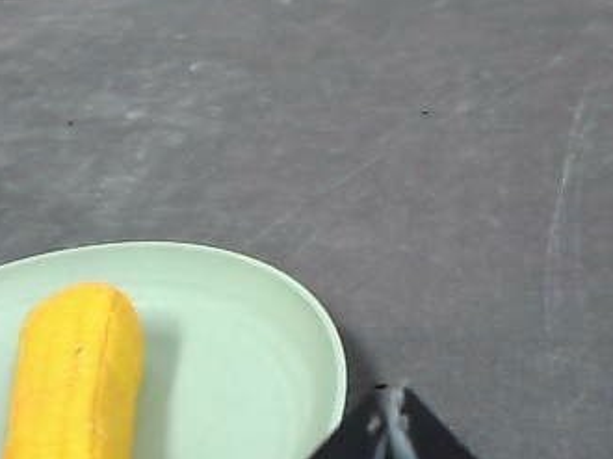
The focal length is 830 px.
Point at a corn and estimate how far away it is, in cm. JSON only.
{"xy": [75, 383], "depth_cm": 26.9}
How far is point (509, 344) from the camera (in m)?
0.331
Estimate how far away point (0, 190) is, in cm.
47.4
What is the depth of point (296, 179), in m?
0.460
